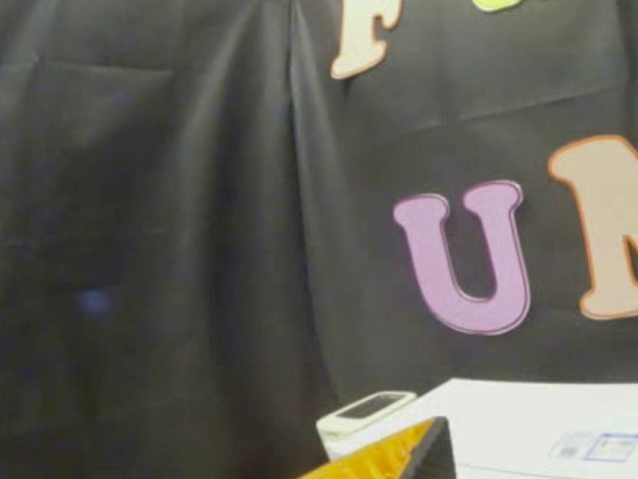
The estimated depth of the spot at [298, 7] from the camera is 1.265 metres.
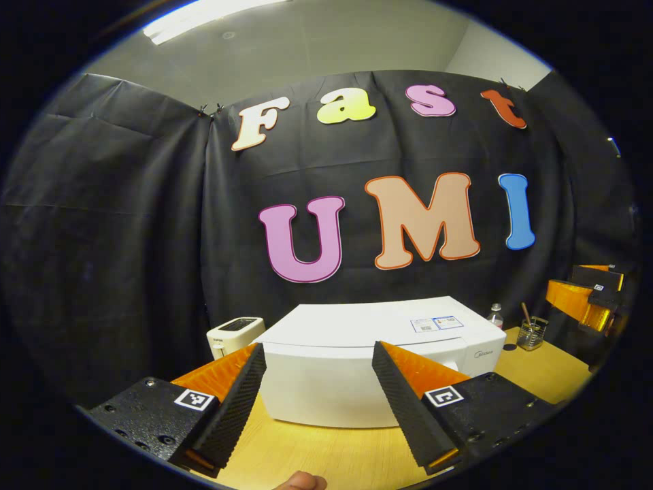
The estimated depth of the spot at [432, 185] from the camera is 0.591 metres.
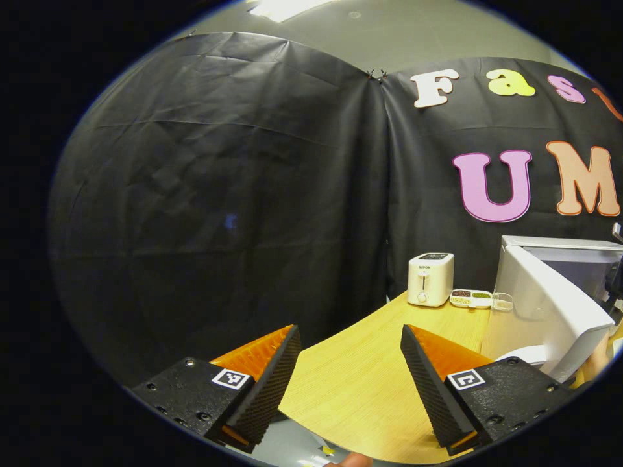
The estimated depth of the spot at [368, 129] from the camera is 0.800 metres.
